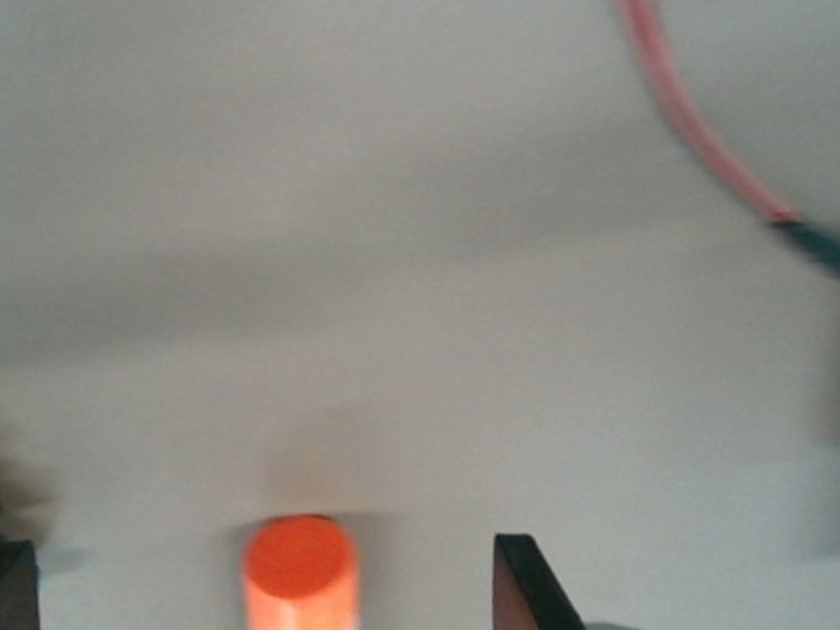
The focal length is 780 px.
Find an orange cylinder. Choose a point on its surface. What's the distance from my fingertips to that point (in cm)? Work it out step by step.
Where the fingertips would meet: pixel (269, 555), depth ≈ 16.4 cm
Orange cylinder: pixel (301, 563), depth ≈ 31.6 cm
Ahead = object depth - fingertip depth = 31.6 - 16.4 = 15.2 cm
Right of the fingertips ≈ 0.3 cm
Down from the fingertips ≈ 6.1 cm
Straight-line distance = √(ahead² + right² + down²) = √(15.2² + 0.3² + 6.1²) = 16.4 cm
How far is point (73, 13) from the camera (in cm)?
23.6
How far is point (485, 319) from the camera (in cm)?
29.6
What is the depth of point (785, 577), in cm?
37.5
